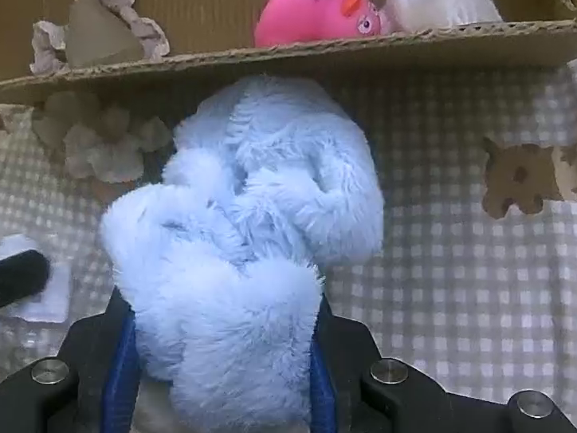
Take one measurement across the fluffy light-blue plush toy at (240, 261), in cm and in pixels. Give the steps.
True size ≈ 6.2 cm
Edges: (126, 299), (381, 215)
Apparent size = √((381 − 126)² + (299 − 215)²) = 268 px
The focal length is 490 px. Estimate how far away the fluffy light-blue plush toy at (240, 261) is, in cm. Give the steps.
Distance = focal length × true size / apparent size = 490 × 6.2 / 268 = 11.3 cm
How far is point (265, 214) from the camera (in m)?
0.110
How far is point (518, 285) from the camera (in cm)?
12.9
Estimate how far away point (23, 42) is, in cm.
26.7
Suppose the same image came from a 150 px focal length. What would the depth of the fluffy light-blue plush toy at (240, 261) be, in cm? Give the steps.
Distance = focal length × true size / apparent size = 150 × 6.2 / 268 = 3.5 cm
